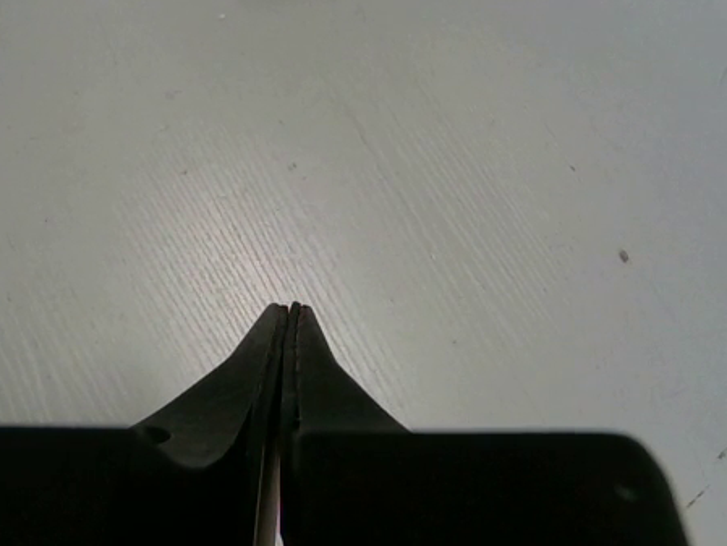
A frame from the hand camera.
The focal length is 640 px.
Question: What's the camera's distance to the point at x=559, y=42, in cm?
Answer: 38.1 centimetres

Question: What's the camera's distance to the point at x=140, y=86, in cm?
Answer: 30.2 centimetres

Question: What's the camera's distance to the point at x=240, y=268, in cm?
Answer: 29.4 centimetres

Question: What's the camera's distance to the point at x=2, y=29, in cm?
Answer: 28.9 centimetres

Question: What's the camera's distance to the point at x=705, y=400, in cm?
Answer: 34.8 centimetres

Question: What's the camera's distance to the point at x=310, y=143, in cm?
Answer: 32.0 centimetres

